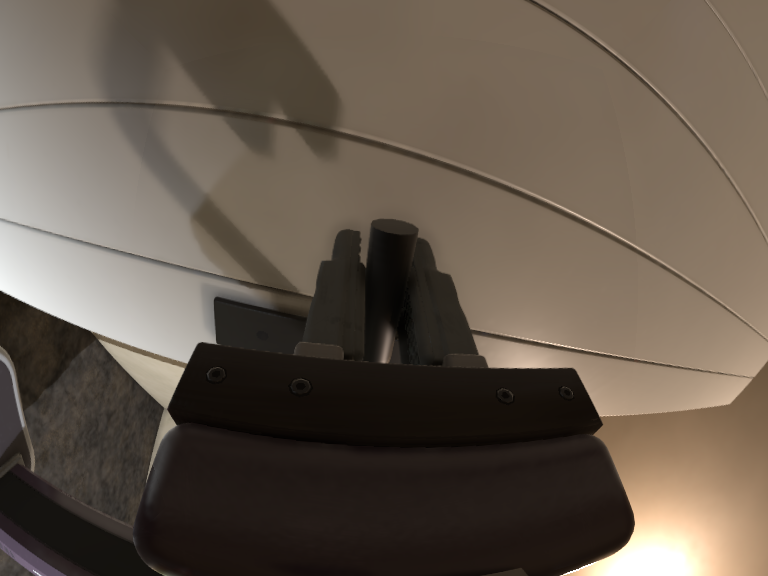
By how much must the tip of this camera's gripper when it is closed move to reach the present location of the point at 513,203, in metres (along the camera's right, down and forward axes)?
(0.071, -0.032, 0.007)

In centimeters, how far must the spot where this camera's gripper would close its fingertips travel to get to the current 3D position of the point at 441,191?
4.7

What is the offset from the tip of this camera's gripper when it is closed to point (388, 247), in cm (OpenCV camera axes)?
(0.3, 0.0, -4.8)

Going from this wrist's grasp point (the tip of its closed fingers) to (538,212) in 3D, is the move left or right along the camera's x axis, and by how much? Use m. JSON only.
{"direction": "right", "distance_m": 0.088}

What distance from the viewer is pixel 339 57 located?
11.6cm

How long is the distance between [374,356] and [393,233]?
5.2 cm

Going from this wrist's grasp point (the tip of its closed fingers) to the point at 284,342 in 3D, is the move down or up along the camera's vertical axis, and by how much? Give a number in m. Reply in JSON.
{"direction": "down", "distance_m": 0.050}

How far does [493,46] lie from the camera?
0.371ft

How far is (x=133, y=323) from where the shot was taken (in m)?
0.199

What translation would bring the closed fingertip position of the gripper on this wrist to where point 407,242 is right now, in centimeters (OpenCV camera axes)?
(1.0, -0.1, -4.7)

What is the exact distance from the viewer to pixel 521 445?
0.055m

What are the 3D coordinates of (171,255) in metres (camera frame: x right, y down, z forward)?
(-0.130, -0.020, 0.168)

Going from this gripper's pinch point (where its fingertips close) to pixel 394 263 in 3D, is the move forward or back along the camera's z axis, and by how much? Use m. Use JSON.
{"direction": "back", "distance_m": 0.045}

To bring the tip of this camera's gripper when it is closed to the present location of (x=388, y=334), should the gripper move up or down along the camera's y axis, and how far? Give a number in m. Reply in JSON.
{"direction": "down", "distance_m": 0.032}

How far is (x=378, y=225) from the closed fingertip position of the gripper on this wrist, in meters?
0.045

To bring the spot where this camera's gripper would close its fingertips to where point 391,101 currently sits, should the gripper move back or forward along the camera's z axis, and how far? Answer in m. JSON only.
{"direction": "back", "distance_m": 0.024}

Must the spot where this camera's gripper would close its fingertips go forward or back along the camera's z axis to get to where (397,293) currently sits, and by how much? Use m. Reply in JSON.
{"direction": "back", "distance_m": 0.038}

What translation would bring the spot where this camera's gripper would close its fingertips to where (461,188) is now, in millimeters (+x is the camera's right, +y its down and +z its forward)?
(41, -37, 2)
